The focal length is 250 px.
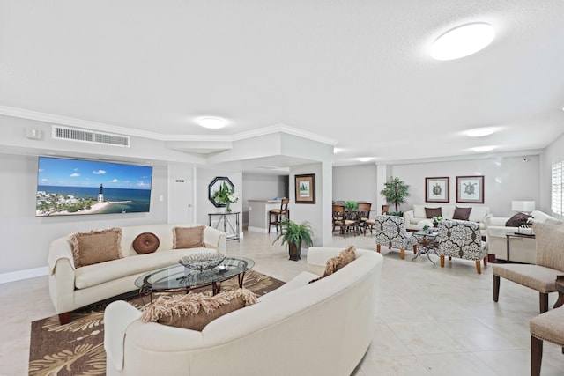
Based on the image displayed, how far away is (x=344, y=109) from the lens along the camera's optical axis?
3314 millimetres

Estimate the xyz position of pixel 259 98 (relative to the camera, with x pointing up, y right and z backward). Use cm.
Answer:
(105, -26, -288)

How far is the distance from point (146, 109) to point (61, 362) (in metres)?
2.77

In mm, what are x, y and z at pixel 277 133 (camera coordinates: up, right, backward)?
(911, -81, -4129)

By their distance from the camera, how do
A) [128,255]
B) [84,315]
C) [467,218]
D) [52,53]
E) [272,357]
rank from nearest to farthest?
[272,357] < [52,53] < [84,315] < [128,255] < [467,218]

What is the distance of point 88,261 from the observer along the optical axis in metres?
3.19

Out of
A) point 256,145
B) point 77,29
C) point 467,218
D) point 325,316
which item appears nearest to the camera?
point 325,316

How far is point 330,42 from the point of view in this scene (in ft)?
5.96

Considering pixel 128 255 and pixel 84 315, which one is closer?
pixel 84 315

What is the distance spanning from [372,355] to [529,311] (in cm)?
216

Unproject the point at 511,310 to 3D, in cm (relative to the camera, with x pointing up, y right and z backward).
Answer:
(-139, 261, -282)

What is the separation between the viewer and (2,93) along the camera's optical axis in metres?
2.76

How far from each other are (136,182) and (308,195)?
350 cm

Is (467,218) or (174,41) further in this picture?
(467,218)

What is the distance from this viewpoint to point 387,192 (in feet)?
28.0

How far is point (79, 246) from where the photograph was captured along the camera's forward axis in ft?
10.4

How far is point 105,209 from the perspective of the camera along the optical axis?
179 inches

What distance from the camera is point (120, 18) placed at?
5.13 feet

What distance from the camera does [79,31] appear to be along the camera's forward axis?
1.70 m

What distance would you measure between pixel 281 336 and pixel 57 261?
2828mm

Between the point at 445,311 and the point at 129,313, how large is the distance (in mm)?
3139

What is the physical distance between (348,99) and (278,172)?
19.1ft

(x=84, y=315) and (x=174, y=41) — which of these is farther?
(x=84, y=315)
